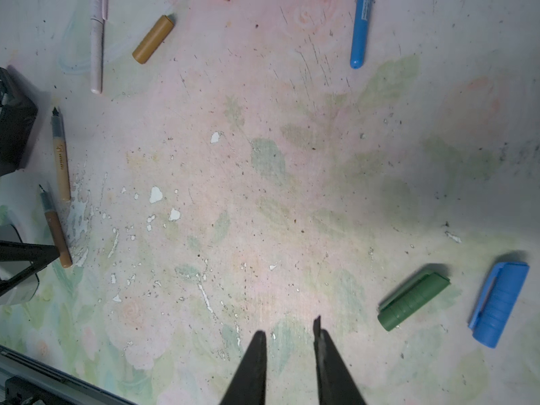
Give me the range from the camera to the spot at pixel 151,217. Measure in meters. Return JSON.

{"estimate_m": 0.283}

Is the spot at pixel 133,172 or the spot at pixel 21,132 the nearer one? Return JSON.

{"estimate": "spot at pixel 133,172"}

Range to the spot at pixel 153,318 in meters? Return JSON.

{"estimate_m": 0.282}

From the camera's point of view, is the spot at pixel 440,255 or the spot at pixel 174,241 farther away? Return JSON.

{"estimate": "spot at pixel 174,241"}

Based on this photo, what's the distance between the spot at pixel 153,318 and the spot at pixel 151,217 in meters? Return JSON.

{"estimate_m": 0.113}

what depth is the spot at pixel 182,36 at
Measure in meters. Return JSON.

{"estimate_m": 0.264}

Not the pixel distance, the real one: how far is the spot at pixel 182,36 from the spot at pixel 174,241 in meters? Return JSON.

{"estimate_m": 0.212}

